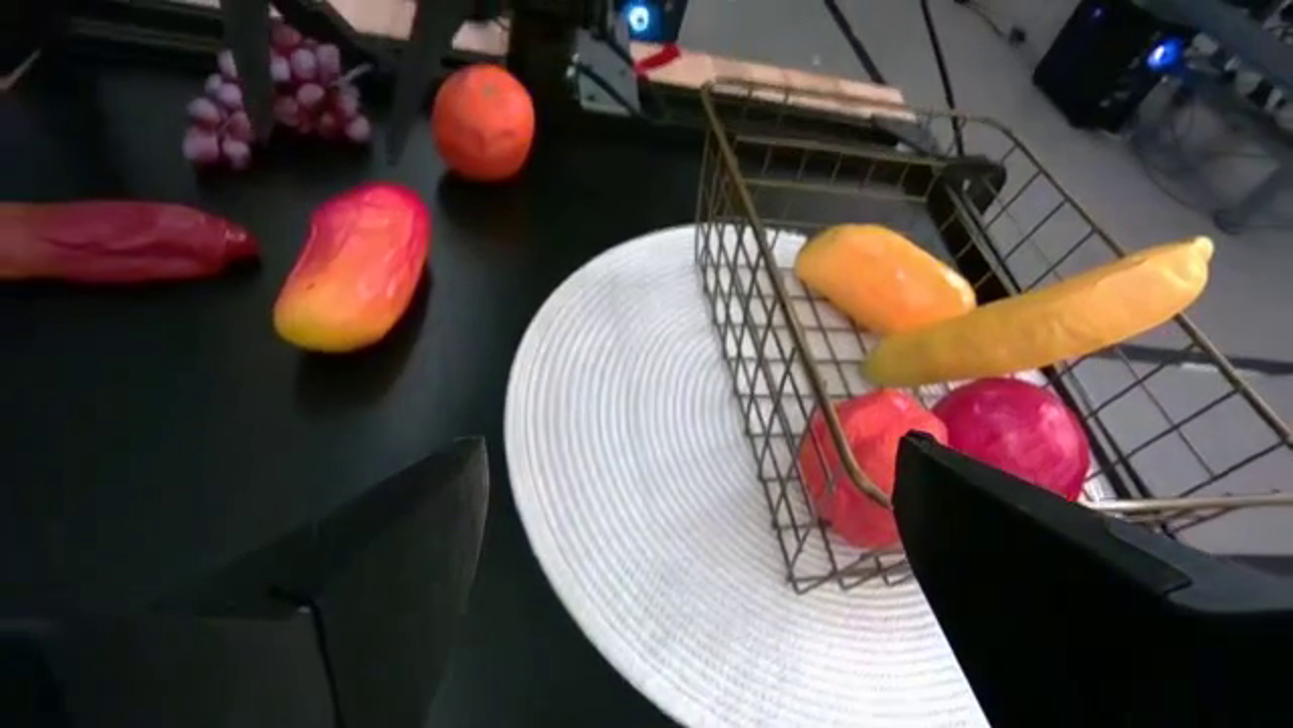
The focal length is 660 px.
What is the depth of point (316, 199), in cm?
43.0
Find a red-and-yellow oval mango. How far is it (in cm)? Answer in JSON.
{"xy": [356, 263], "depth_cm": 33.7}
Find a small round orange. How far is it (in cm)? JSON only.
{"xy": [481, 122], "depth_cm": 42.8}
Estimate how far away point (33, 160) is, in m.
0.401
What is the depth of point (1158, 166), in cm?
272.2
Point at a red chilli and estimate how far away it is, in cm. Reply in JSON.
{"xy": [112, 239], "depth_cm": 33.8}
